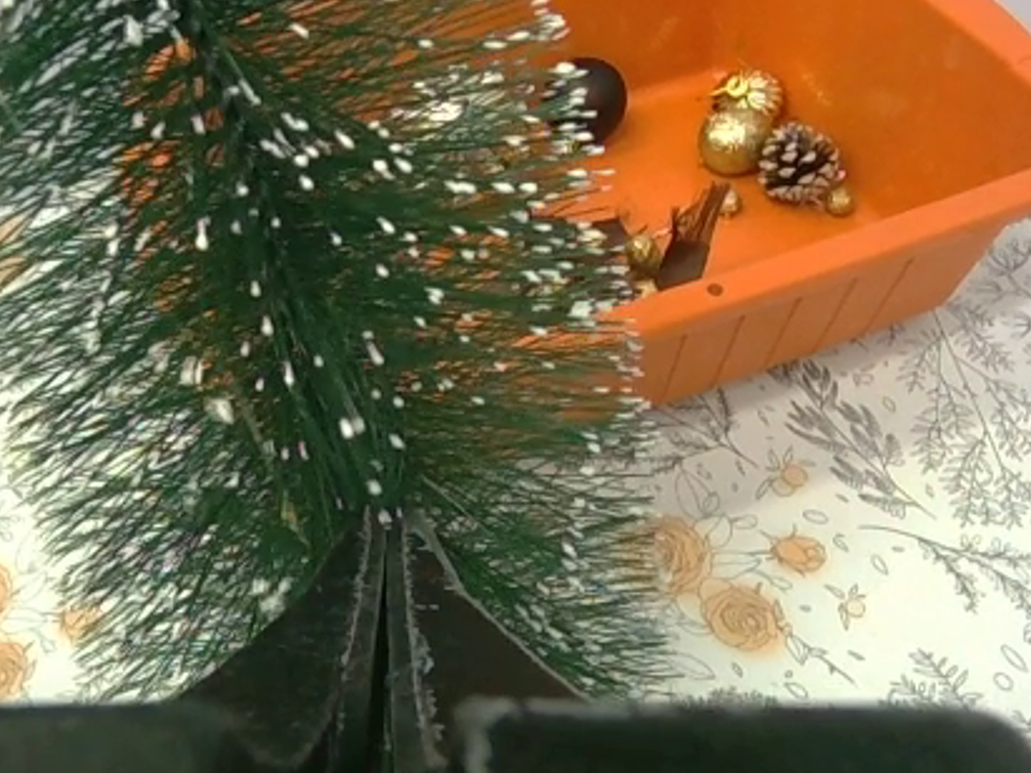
Input: With zero at the image's left edge, would a horizontal ruler reading at the dark ball exceed one at the pine cone?
Output: no
Input: Poking the pine cone so it drifts toward the tree: left or right side, as the camera sees it?
Output: right
Input: If you ran np.fliplr on the photo, which side would the tree appear on, left or right?
Output: right
Input: If the camera's view of one object were obstructed by the other after lining them up, which would be getting obstructed, the pine cone or the tree?
Output: the pine cone
Input: Pulling the gold fluted ornament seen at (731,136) toward the side edge of the photo it's farthest from: left or right?
Output: left
